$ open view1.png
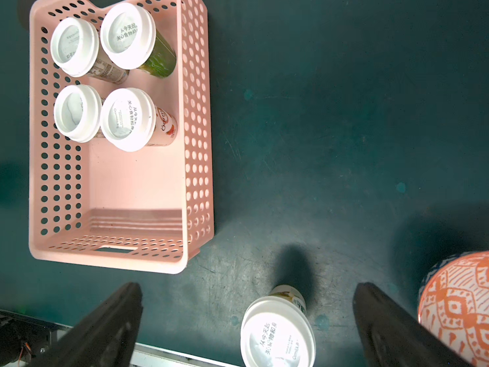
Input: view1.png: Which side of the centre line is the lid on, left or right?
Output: left
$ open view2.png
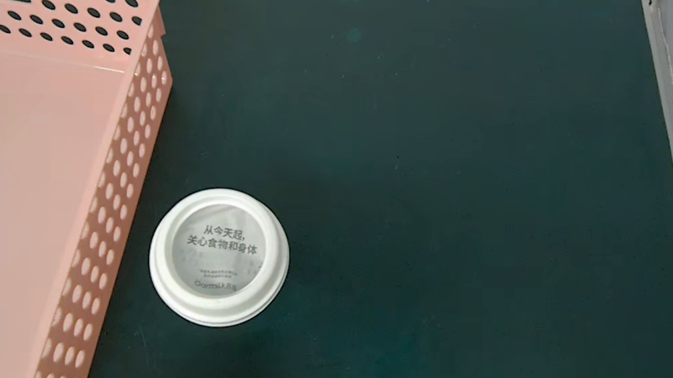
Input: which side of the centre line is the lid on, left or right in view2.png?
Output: left
